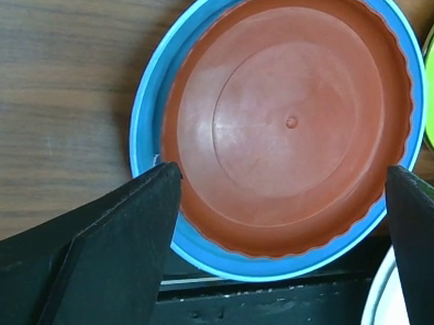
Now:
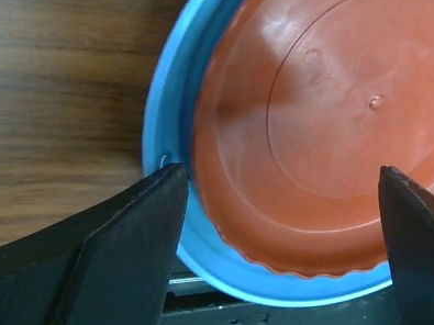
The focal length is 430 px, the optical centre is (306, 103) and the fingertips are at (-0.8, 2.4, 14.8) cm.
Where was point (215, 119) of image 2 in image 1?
[177, 136]
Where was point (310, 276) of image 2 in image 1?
[254, 256]
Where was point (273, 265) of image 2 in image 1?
[225, 245]
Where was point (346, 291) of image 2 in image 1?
[289, 269]
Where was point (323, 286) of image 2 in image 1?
[267, 264]
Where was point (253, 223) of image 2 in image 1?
[208, 214]
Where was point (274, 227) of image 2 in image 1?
[223, 219]
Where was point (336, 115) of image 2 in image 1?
[262, 132]
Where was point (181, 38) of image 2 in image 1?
[149, 80]
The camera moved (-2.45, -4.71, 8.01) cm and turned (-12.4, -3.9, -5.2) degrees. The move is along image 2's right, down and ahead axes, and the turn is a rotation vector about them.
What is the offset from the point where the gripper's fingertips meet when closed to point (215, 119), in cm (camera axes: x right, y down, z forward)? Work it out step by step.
Same point in image 1: (177, 136)
Lens distortion: small
With the camera's turn undone = (177, 136) rotated by (12.4, 3.9, 5.2) degrees = (209, 32)
Shift in y = 32 - 119 = -87 px
Pixels from centre = 32 - 103 = -71 px
Depth = (focal length × move down - pixels from centre × move ahead) / shift = (430 × (-4.71) - (-71) × 8.01) / (-87) = (-2025.3 - (-568.71)) / (-87) = -1456.59 / (-87) = 16.7 cm
Right of the camera = (x - centre x) × depth / focal length = (215 - 306) × 16.7 / 430 = -3.5 cm
Down from the camera = (y - centre y) × depth / focal length = (119 - 103) × 16.7 / 430 = 0.6 cm
From the fingertips = (right, down, depth) - fingertips = (-3.5, 0.6, 16.7) - (-0.8, 2.4, 14.8) = (-2.7, -1.8, 1.9) cm
Is that point where the fingertips would close? no
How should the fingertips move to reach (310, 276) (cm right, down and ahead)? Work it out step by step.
Same point in image 1: (254, 256)
Lens distortion: small
With the camera's turn undone = (254, 256) rotated by (12.4, 3.9, 5.2) degrees = (277, 153)
Shift in y = 153 - 276 = -123 px
Pixels from centre = 153 - 103 = 50 px
Depth = (focal length × move down - pixels from centre × move ahead) / shift = (430 × (-4.71) - 50 × 8.01) / (-123) = (-2025.3 - 400.5) / (-123) = -2425.8 / (-123) = 19.7 cm
Right of the camera = (x - centre x) × depth / focal length = (310 - 306) × 19.7 / 430 = 0.2 cm
Down from the camera = (y - centre y) × depth / focal length = (276 - 103) × 19.7 / 430 = 7.9 cm
From the fingertips = (right, down, depth) - fingertips = (0.2, 7.9, 19.7) - (-0.8, 2.4, 14.8) = (1.0, 5.5, 4.9) cm
Is that point where the fingertips would close? no
